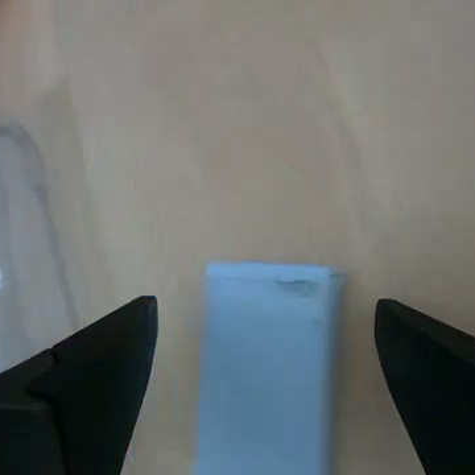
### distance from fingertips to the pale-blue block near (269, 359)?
1.1 cm

